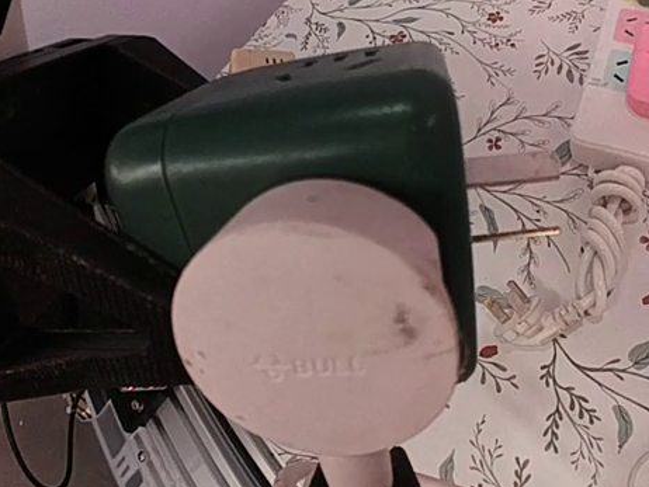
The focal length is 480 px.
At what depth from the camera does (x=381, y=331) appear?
0.176 ft

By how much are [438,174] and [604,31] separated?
0.978 ft

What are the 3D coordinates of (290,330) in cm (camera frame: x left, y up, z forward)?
(0.4, -1.0, 5.6)

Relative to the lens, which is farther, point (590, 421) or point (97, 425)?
point (97, 425)

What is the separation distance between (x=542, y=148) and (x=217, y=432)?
0.319 metres

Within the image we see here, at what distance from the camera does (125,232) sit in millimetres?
77

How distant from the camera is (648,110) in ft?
0.738

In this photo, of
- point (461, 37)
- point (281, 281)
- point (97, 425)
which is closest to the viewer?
point (281, 281)

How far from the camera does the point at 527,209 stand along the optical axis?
287mm

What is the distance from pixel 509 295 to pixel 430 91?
238 millimetres

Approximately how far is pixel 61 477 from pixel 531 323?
0.494m

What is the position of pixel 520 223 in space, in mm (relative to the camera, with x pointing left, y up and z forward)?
(-124, 12, 286)

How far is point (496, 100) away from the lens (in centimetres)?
32.7

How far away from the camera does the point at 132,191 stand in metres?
0.072

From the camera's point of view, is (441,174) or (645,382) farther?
(645,382)

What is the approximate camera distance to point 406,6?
0.411m

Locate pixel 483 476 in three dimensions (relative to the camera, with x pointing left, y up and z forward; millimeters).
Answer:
(-89, -136, 244)

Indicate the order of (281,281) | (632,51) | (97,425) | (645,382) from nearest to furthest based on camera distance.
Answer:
(281,281) < (645,382) < (632,51) < (97,425)

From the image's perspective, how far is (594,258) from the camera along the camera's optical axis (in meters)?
0.231

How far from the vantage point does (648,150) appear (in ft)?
0.741

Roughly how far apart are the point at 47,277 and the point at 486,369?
0.823 feet

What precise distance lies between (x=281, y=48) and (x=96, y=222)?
0.456 m
